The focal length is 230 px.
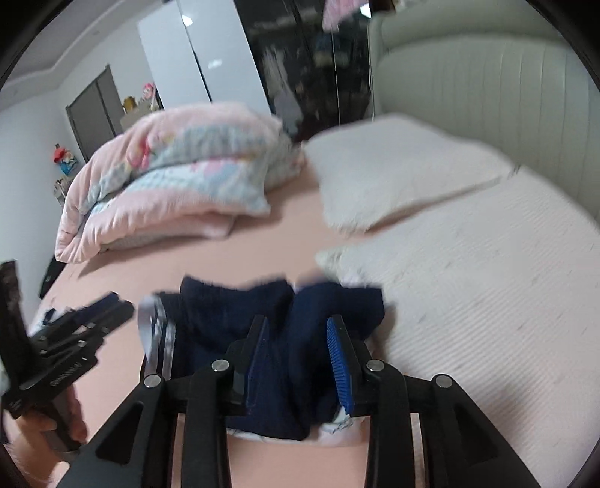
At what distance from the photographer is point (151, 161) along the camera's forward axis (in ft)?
1.41

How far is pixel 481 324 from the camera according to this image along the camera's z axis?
156 mm

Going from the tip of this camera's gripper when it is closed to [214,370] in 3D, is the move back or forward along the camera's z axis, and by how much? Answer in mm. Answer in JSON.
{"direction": "back", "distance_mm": 60}

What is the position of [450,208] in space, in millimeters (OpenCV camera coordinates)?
(212, -69, 270)

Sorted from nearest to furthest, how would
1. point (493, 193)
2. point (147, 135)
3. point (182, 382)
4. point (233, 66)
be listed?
point (182, 382) → point (493, 193) → point (147, 135) → point (233, 66)

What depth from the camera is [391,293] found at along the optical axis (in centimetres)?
23.0

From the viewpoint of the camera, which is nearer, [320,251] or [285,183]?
[320,251]

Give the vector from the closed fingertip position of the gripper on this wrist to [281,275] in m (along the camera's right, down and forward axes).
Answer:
(-0.029, -0.010, 0.217)

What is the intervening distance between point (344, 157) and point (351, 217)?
0.905ft

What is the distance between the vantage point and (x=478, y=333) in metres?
0.15

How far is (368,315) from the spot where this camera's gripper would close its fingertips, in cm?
6.8

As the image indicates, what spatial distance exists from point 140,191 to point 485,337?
25.22 inches

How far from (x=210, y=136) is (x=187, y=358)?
1.426 ft

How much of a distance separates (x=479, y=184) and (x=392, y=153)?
245mm

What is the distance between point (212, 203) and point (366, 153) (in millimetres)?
381

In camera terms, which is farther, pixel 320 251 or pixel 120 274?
pixel 120 274

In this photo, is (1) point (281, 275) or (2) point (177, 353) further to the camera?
(1) point (281, 275)

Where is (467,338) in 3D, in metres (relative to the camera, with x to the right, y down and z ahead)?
(0.150, 0.072, 0.157)

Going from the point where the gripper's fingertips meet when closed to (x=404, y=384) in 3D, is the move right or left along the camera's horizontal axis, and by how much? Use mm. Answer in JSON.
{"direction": "right", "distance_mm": 33}

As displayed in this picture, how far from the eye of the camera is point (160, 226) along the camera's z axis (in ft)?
1.61

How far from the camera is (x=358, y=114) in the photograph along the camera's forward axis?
149.6 cm

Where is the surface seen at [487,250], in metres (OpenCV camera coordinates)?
(0.214, -0.008, 0.199)

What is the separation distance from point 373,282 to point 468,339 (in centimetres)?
12.6

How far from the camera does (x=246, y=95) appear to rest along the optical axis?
51.30 inches

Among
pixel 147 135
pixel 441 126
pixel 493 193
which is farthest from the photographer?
pixel 441 126

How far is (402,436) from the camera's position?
43mm

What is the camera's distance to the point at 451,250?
0.744 feet
